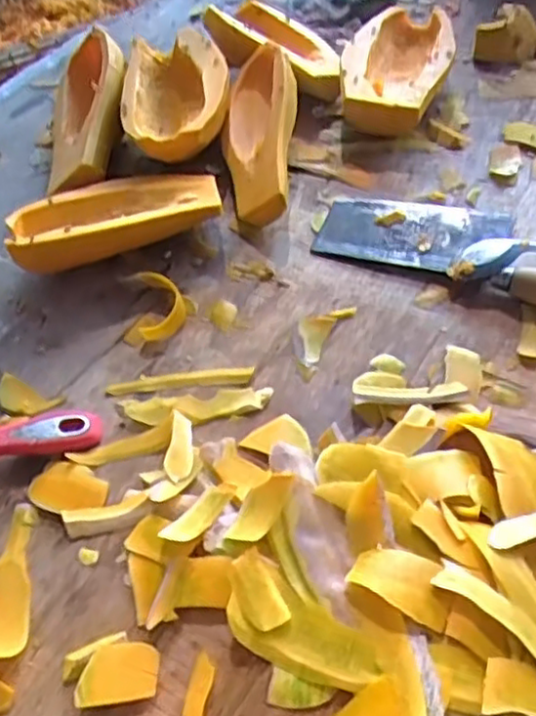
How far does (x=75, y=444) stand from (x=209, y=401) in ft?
0.344

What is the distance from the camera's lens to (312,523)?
45.9 centimetres

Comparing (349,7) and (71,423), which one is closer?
(71,423)

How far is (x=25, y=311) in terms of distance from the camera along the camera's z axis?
2.113ft

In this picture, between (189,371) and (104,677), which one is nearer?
(104,677)

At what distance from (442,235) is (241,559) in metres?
0.342

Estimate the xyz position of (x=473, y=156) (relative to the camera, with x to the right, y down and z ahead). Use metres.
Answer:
(0.211, -0.207, 0.723)

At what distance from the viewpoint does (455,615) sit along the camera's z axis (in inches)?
16.18

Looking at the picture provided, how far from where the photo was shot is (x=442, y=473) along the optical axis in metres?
0.476

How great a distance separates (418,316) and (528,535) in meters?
0.216

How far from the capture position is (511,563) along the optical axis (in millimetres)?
427

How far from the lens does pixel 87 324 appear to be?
0.625 metres

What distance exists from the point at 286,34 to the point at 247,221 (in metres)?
0.283

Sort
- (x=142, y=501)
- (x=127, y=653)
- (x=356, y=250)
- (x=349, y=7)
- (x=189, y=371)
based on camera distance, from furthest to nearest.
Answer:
(x=349, y=7) > (x=356, y=250) > (x=189, y=371) > (x=142, y=501) > (x=127, y=653)

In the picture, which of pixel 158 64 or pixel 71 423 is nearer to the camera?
pixel 71 423

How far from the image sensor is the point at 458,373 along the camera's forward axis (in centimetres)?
54.5

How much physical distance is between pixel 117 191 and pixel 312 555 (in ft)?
1.317

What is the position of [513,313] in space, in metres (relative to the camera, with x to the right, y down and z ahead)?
(0.202, -0.037, 0.577)

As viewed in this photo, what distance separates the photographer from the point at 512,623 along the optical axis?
403 millimetres

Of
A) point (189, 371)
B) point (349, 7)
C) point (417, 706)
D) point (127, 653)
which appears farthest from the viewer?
point (349, 7)

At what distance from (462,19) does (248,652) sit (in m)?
0.754

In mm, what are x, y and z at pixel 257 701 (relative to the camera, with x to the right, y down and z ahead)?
(-6, 204, 414)

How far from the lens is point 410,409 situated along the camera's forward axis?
51.6cm
